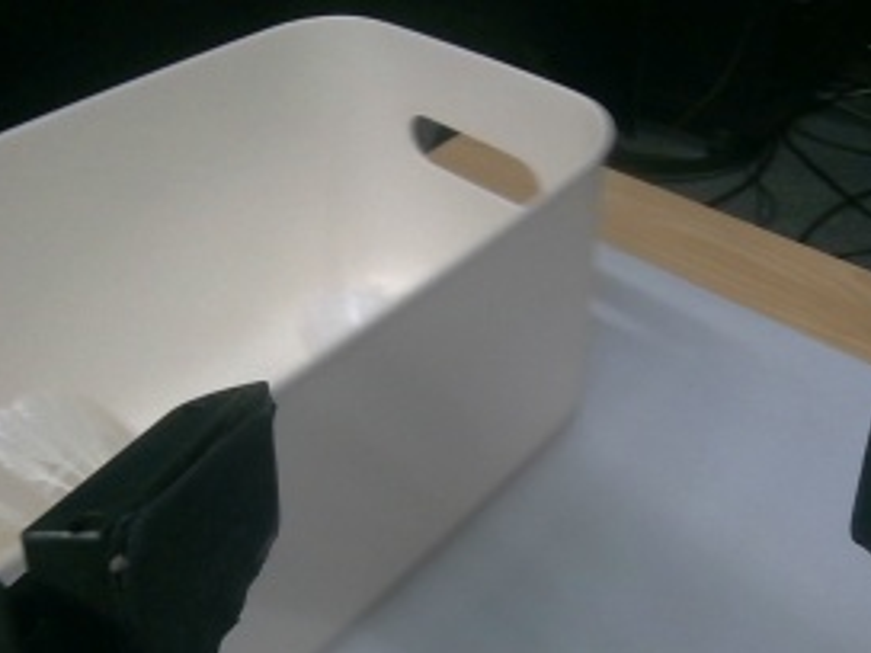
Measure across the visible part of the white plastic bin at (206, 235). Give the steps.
Actual size ≈ 22.3 cm
Opposite edges: (56, 112), (432, 545)
Apparent size = √((432 - 56)² + (545 - 112)²) = 573 px
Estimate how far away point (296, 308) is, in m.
0.39
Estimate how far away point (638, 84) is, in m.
1.43
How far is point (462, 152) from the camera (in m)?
0.54
